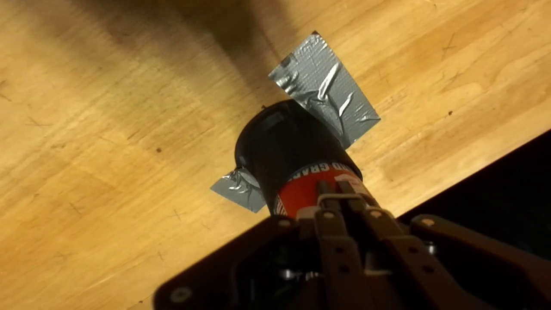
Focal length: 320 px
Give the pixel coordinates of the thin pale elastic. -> I don't see a thin pale elastic.
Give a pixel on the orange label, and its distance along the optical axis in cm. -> (298, 196), 22 centimeters
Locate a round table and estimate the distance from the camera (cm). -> I can't spot any round table.
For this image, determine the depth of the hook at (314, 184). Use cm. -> I'd need a view that shows the hook, and this one doesn't.
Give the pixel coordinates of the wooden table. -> (107, 236)
